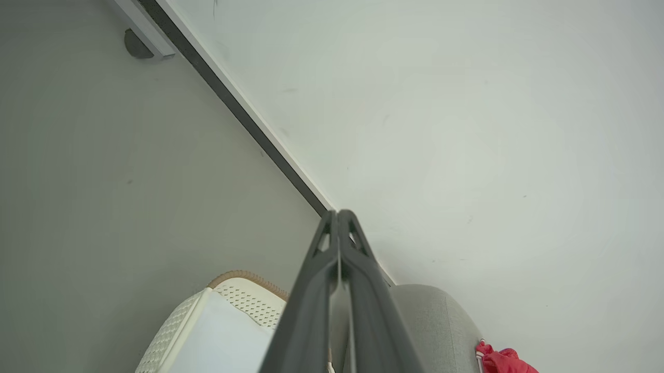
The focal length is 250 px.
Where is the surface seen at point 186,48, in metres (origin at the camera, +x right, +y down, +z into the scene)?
(-0.396, -0.404, 0.664)

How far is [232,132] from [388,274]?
0.78 meters

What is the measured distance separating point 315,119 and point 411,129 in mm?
265

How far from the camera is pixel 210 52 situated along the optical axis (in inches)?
26.21

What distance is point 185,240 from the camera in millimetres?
500

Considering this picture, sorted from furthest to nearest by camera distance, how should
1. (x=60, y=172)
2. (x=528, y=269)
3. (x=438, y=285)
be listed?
(x=438, y=285)
(x=528, y=269)
(x=60, y=172)

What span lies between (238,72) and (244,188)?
0.32 m

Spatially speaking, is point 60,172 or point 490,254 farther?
point 490,254

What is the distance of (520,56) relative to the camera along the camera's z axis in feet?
1.77

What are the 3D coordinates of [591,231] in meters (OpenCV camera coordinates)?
(0.785, 0.104, 0.730)

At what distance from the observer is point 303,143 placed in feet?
2.53

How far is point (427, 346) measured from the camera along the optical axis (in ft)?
1.84

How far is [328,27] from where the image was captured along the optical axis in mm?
584

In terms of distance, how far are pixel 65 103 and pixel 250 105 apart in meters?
0.40

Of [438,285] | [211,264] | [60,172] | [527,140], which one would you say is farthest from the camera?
[438,285]

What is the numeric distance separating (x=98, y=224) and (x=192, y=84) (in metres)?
0.45

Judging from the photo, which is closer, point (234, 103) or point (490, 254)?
point (234, 103)

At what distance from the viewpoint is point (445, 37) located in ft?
1.80

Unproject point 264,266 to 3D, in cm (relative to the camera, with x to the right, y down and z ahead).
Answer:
(-17.3, 17.4, 63.5)

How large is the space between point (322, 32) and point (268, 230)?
0.52 meters

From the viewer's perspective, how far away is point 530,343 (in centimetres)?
108.8

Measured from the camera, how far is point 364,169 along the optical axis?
77.8cm

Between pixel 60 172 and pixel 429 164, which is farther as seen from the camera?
pixel 429 164
